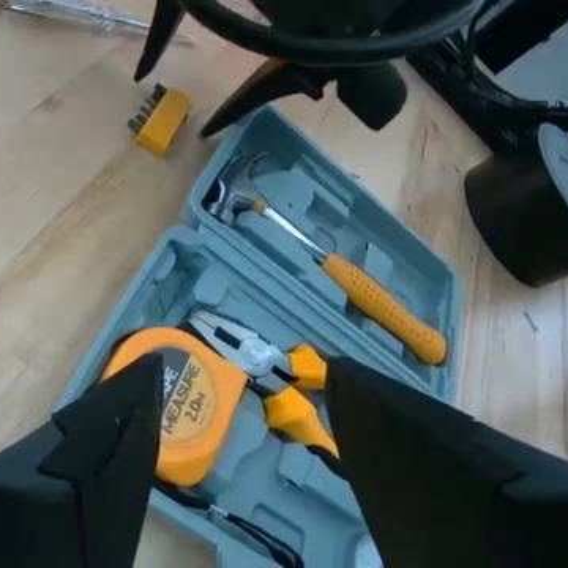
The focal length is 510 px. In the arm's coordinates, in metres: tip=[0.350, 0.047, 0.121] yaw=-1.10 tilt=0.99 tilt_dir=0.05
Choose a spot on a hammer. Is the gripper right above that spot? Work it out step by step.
Hammer: at (340, 270)
Where the gripper would land: (66, 472)
Gap right in the picture ≈ 0.143 m
Gap up in the picture ≈ 0.126 m
Picture right, in the arm's axes = (cos(yaw), sin(yaw)) = (cos(-1.10), sin(-1.10)) = (0.454, -0.891)
Picture up, in the arm's axes = (-sin(yaw), cos(yaw)) = (0.891, 0.454)
Move = gap right × picture right + gap up × picture up = 0.143 × (0.454, -0.891) + 0.126 × (0.891, 0.454) = (0.177, -0.070) m
Target = tip + move = (0.350, 0.047) + (0.177, -0.070) = (0.527, -0.023) m
Distance to move = √(0.177² + (-0.070)²) = 0.190 m
Lined up (within 0.02 m)? 0.190 ≥ 0.02, so no
